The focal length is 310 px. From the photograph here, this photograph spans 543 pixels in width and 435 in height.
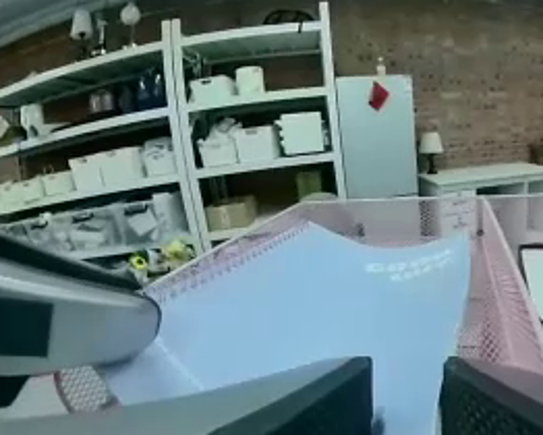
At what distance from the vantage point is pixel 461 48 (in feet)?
7.319

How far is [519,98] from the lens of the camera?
221.9 cm

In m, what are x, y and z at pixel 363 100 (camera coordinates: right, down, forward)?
(0.566, -0.780, 1.930)

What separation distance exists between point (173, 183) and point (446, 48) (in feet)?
8.250

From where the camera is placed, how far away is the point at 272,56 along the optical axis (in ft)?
8.176

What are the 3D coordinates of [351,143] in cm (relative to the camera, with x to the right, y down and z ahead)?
(50.9, -49.4, 201.9)

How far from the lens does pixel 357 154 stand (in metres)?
2.031

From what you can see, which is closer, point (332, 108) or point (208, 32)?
point (332, 108)

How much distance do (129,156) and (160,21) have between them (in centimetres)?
127.9

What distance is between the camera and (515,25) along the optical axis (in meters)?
2.059

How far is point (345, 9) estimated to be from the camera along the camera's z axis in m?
2.338

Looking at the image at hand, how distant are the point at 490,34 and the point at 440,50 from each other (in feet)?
1.876

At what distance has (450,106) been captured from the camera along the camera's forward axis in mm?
2372

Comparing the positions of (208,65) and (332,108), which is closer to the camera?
(332,108)

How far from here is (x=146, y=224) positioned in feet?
7.251

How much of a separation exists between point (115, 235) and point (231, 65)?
155.0 centimetres

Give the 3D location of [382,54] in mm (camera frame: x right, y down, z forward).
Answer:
(859, -1412, 2377)

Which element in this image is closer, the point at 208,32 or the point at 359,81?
the point at 359,81

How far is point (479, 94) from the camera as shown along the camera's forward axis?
90.20 inches

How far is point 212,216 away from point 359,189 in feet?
3.341

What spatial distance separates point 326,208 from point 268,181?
235.0cm
